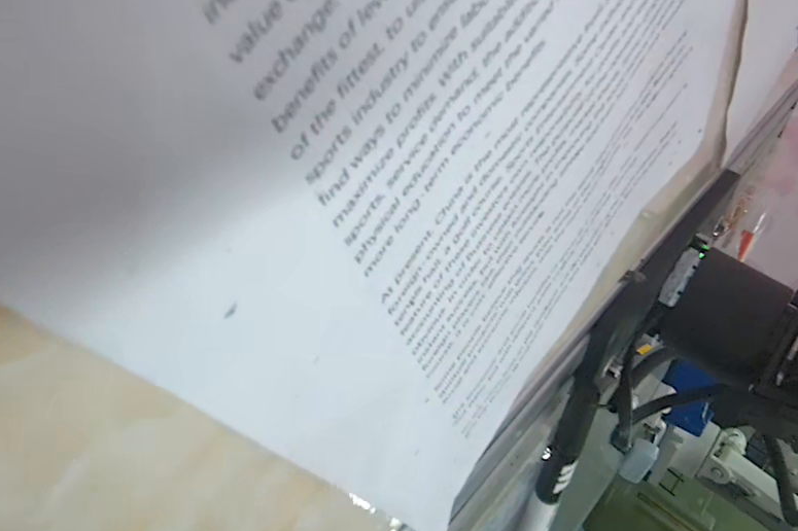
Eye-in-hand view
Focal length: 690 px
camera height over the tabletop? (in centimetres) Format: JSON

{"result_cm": 5.8}

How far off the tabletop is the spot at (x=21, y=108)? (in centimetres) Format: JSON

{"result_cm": 0.0}

